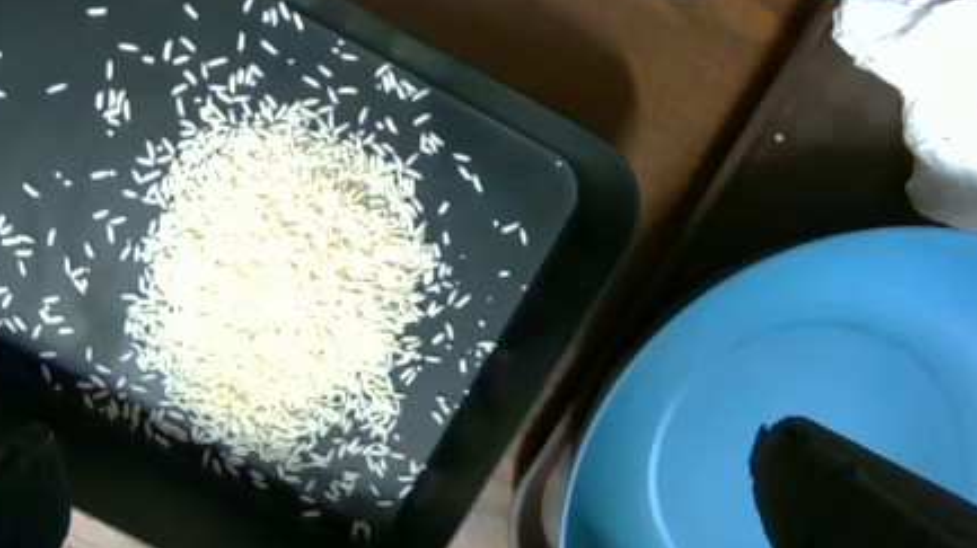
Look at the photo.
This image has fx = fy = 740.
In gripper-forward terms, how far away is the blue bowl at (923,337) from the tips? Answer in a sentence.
In the pointing direction, the distance still to close between the jaws and the blue bowl at (923,337) is 140 mm.
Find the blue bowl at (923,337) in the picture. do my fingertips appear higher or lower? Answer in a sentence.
In the picture, the fingertips appear lower than the blue bowl at (923,337).
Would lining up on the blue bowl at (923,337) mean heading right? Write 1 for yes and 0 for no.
1
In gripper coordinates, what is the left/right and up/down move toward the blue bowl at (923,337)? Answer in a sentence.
The in-plane displacement from the gripper axis to the blue bowl at (923,337) amounts to 185 mm right and 84 mm down.
